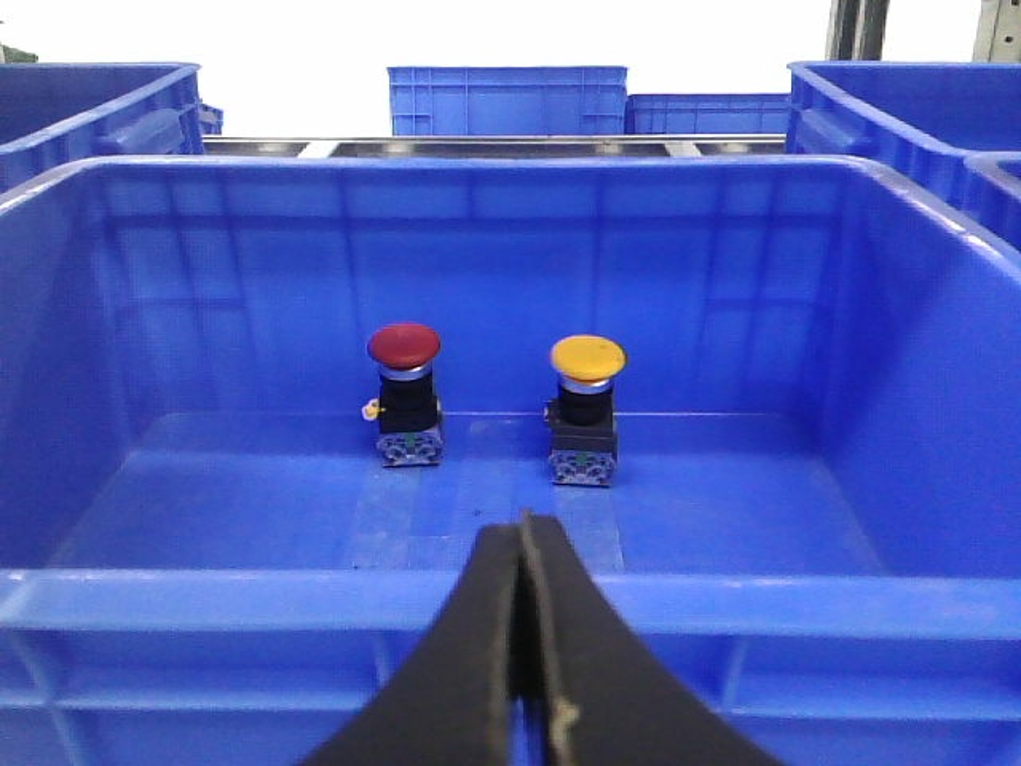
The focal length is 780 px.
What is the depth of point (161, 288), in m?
0.438
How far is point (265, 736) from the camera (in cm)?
16.9
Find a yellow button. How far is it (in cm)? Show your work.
Position in the image: (583, 358)
Endpoints: (551, 359), (626, 359)
Apparent size = 626 − 551 = 75 px
Real size ≈ 3.7 cm
Distance from the camera = focal length × real size / apparent size = 780 × 3.7 / 75 = 38.5 cm
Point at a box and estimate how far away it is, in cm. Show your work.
Position in the image: (434, 99)
Endpoints: (391, 101), (624, 101)
Apparent size = 624 − 391 = 233 px
Real size ≈ 35.1 cm
Distance from the camera = focal length × real size / apparent size = 780 × 35.1 / 233 = 117.5 cm
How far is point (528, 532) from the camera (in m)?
0.108
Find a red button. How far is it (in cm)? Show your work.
Position in the image: (406, 343)
Endpoints: (369, 346), (439, 346)
Apparent size = 439 − 369 = 70 px
Real size ≈ 3.6 cm
Distance from the camera = focal length × real size / apparent size = 780 × 3.6 / 70 = 40.1 cm
